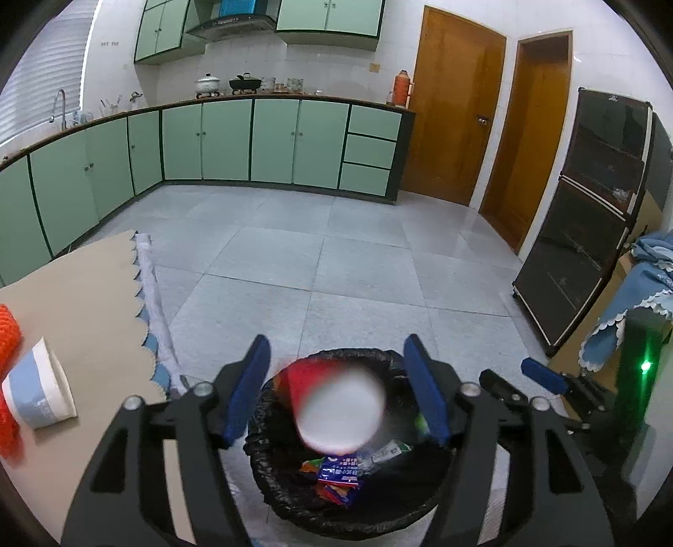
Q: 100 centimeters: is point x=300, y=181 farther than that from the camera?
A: Yes.
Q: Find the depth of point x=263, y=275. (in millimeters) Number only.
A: 1102
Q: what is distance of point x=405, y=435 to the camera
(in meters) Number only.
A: 0.467
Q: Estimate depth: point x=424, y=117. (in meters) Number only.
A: 2.030
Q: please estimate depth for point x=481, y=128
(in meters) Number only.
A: 2.009
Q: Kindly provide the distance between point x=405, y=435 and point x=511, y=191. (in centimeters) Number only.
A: 248.1
